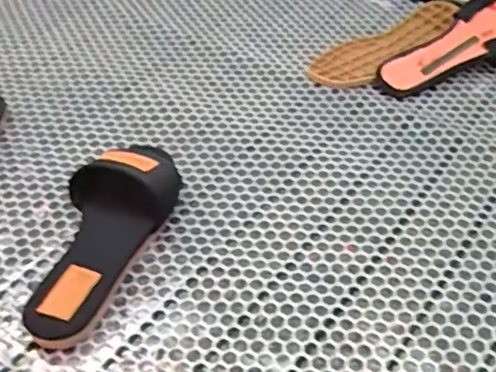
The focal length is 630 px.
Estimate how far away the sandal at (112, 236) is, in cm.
59.9
